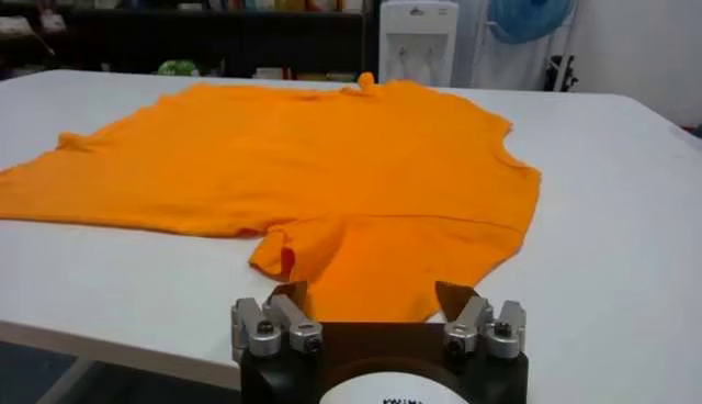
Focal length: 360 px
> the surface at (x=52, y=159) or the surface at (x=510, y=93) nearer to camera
The surface at (x=52, y=159)
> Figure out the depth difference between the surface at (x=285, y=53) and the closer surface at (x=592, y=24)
29.8 cm
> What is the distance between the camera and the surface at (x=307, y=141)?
45.2 cm
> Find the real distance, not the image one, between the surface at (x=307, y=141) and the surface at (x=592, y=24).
171.9 cm
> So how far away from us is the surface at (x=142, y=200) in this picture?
33.4 cm
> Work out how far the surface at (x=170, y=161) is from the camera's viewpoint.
40.5 cm
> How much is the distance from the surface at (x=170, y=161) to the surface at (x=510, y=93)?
54.8 cm
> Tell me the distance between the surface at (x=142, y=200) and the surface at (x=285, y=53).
172.9 cm
